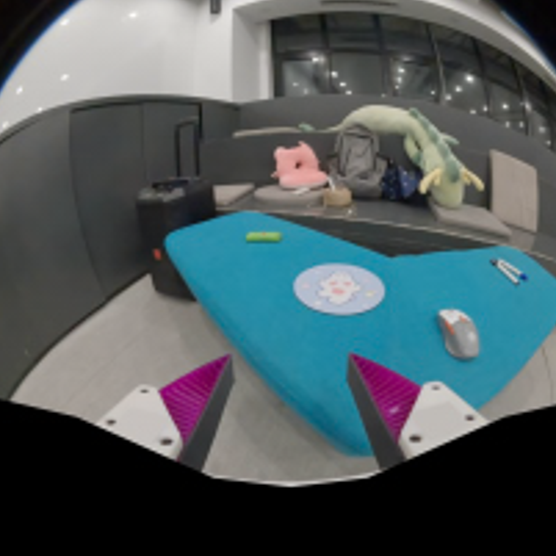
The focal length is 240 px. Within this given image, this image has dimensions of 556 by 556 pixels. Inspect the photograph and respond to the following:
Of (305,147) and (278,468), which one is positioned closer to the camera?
(278,468)

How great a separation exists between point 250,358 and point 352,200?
1.128 meters

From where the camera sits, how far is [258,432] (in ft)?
2.069

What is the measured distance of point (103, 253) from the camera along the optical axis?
108.6 cm

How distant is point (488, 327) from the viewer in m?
0.344

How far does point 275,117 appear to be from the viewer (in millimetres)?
1839

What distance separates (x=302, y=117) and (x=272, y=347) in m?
2.040

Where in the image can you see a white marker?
[515,269]

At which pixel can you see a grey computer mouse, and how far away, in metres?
(460, 333), 0.313 metres

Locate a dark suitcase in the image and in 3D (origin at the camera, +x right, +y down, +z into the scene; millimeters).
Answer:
(156, 217), at (-531, -257, 932)

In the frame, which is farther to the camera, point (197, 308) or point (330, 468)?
point (197, 308)

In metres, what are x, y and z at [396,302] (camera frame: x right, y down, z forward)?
(0.245, 0.054, 0.457)

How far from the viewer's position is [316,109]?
1676mm

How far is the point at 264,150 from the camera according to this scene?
59.53 inches

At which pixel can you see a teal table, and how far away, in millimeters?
(272, 333), 414 millimeters

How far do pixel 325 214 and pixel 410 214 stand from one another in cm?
43.5

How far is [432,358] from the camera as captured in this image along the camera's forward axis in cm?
31.9

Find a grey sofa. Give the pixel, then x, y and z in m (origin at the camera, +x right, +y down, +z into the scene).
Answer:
(396,217), at (0.540, -0.275, 0.985)

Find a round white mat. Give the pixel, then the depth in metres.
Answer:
[338, 291], 0.508 metres

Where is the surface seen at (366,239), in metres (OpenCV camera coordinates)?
(0.374, -0.163, 0.971)

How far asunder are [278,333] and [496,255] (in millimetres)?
834

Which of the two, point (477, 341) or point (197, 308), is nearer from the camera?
point (477, 341)

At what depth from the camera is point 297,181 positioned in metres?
1.334
